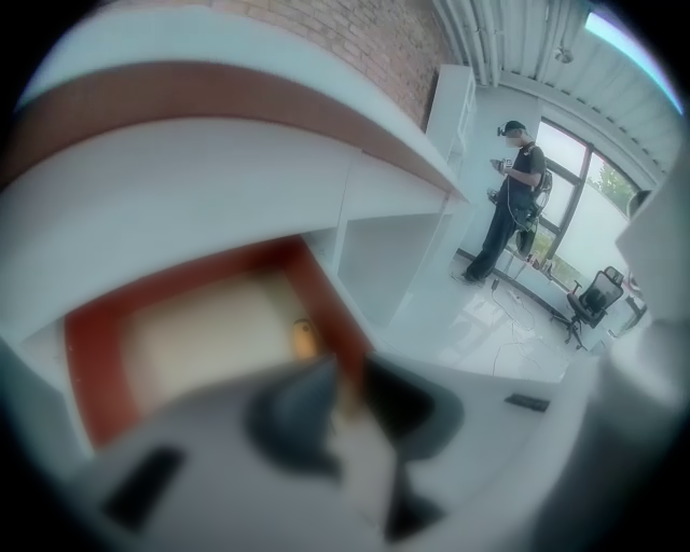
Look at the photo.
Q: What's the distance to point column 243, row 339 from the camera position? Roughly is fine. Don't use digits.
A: twenty centimetres
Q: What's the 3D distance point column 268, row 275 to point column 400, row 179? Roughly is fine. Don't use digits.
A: twenty-seven centimetres
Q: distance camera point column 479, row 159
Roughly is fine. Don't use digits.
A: one hundred sixty-three centimetres
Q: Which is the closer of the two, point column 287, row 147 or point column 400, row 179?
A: point column 287, row 147
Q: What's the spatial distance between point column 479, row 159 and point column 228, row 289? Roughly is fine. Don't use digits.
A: three hundred centimetres
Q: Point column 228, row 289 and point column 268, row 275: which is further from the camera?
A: point column 268, row 275
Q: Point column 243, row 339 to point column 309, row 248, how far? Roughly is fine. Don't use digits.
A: sixteen centimetres
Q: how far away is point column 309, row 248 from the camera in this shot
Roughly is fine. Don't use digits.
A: twenty centimetres
